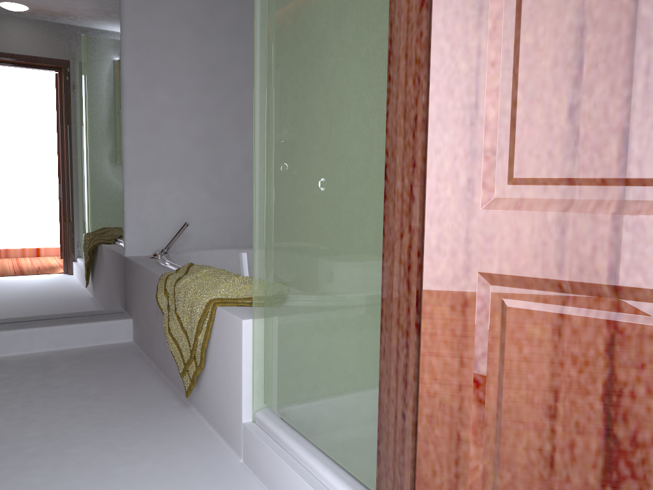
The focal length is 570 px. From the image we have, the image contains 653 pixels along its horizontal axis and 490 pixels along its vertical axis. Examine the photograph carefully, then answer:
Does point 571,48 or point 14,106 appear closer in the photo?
point 571,48

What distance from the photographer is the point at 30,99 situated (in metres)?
2.91

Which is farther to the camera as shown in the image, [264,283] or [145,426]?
[145,426]

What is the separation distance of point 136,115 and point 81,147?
1.17ft

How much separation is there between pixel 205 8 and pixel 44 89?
1.04m

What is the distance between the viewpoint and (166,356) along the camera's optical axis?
8.25 feet

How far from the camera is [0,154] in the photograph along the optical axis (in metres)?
2.87

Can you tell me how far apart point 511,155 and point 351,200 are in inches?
21.8

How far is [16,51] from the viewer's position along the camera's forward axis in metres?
2.86

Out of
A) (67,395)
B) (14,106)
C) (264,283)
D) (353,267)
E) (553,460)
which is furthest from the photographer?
(14,106)

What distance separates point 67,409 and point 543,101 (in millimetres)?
2067

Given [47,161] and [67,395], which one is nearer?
[67,395]

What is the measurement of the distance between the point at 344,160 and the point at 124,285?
7.56 ft

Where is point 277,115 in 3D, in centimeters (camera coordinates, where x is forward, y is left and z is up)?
(161, 14, 37)

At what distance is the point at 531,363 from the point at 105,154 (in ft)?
9.38

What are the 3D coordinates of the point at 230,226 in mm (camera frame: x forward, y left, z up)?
(3551, 603, 114)

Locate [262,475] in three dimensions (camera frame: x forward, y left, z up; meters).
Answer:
(1.64, 0.19, -0.67)

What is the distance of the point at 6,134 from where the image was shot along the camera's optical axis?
2870mm

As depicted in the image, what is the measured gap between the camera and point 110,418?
2085 millimetres

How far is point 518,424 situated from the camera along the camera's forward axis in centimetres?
79

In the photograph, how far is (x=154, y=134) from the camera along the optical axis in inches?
128

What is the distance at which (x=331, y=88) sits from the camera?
4.43ft

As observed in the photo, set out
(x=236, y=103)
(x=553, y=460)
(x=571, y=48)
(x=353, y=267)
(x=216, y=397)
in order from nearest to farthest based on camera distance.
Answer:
(x=571, y=48) < (x=553, y=460) < (x=353, y=267) < (x=216, y=397) < (x=236, y=103)
